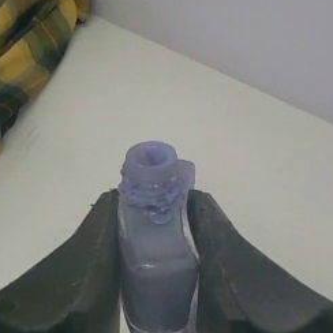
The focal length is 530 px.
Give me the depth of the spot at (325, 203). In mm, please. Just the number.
549
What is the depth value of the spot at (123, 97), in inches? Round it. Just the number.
26
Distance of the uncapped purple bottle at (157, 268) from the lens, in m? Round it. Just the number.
0.11
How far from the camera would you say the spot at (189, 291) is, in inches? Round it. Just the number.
5
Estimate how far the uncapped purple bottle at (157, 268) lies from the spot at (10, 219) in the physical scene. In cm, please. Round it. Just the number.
47
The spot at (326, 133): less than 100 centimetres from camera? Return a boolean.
True
